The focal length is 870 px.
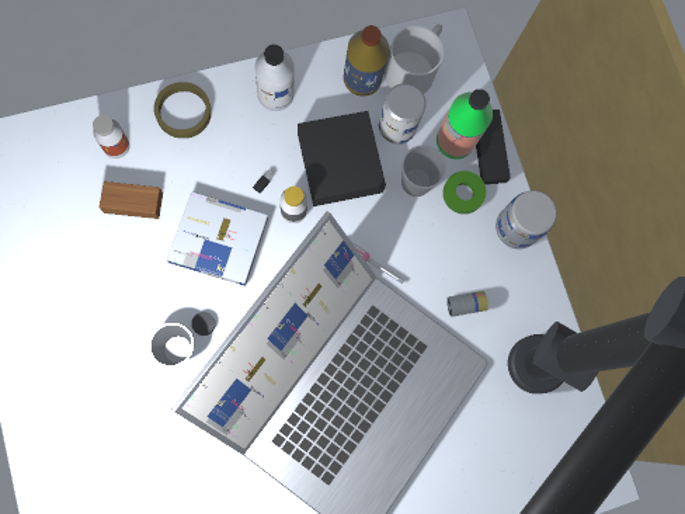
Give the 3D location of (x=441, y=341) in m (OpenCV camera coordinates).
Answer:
(0.160, 0.137, 1.421)

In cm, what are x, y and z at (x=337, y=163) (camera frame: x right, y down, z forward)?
(-0.8, -15.3, 142.5)

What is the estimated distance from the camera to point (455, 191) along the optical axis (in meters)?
1.462

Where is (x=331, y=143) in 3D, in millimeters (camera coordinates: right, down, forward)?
(-17, -186, 1430)

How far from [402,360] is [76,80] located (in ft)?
4.069

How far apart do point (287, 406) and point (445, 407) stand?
0.250 meters

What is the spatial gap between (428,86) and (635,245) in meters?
0.473

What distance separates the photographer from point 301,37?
2.245 metres

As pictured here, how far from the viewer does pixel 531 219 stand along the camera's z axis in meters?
1.359

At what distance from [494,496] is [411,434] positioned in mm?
163

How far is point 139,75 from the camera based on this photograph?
2201mm

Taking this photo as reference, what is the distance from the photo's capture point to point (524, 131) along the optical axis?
6.376 feet

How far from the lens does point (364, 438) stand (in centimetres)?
138.6

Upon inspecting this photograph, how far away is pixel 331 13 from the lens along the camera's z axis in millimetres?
2263

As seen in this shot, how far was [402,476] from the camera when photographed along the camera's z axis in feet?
4.524

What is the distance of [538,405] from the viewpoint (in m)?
1.423
